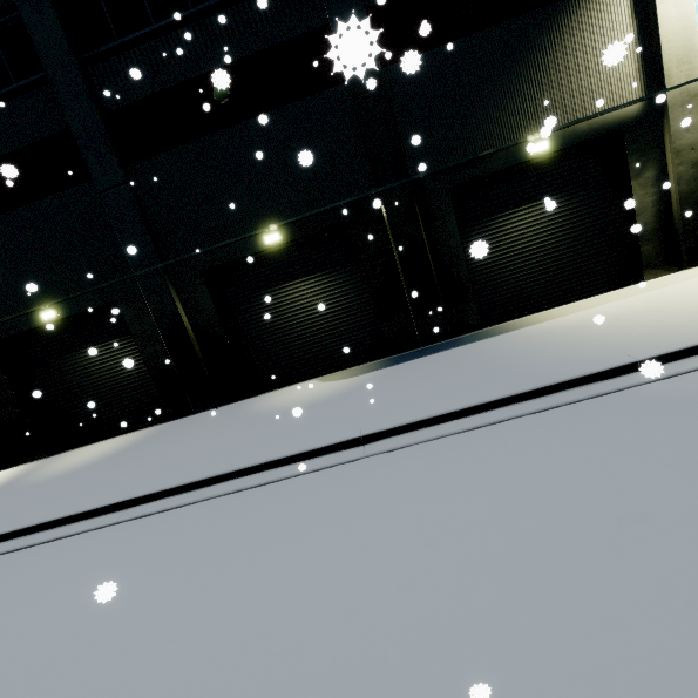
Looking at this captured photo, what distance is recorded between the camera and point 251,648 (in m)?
3.66

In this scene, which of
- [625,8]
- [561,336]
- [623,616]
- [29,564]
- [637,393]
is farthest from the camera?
[625,8]

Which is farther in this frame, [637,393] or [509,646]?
[637,393]

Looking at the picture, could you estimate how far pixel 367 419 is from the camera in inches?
301

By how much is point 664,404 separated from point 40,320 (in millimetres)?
16681

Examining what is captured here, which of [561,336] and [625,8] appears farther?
[625,8]

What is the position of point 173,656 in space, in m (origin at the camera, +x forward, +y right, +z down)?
(3.85, -1.82, 3.19)

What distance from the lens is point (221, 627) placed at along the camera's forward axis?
402 centimetres

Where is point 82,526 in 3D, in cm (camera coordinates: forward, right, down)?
(748, -530, 354)

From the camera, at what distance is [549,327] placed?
971cm

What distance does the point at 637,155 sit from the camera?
34.9 ft

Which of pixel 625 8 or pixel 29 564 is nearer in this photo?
pixel 29 564

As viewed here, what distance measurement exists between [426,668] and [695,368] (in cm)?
622

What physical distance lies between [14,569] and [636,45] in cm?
1856

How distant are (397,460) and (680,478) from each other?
142 inches

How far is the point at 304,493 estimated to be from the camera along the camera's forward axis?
242 inches

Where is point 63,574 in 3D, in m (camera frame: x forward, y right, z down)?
(6.09, -4.63, 3.68)

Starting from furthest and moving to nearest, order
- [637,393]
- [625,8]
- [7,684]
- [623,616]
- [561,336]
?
[625,8] > [561,336] > [637,393] > [7,684] > [623,616]

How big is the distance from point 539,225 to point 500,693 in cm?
1180

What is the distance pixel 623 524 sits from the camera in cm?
365

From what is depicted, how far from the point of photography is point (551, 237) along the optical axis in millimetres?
11527

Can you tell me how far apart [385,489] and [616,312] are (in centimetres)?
772

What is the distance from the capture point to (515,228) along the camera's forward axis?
454 inches
